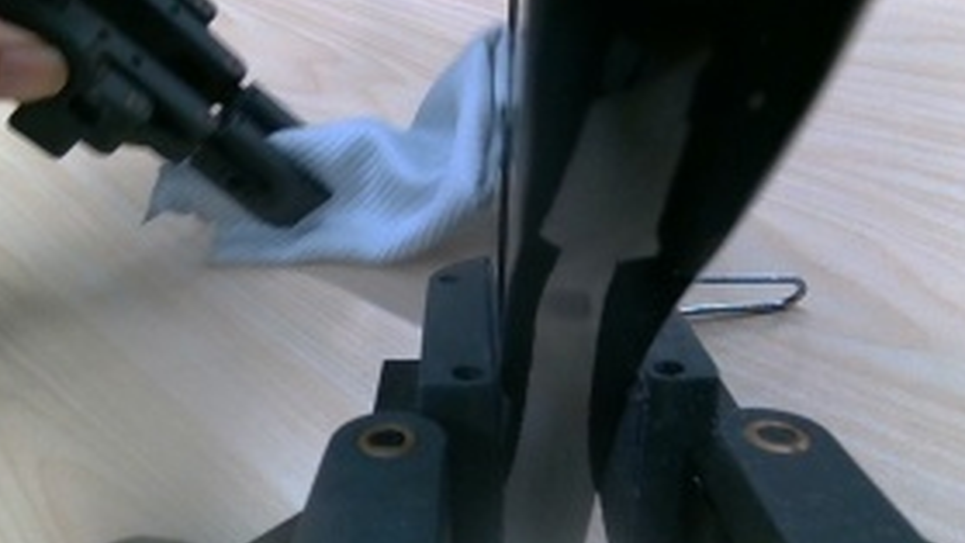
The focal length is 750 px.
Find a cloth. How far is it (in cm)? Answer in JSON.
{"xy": [413, 178], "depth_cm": 23.9}
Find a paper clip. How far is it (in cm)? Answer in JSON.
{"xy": [769, 306], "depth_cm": 21.2}
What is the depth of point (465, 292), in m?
0.097
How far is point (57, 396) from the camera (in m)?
0.238
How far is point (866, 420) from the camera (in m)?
0.186
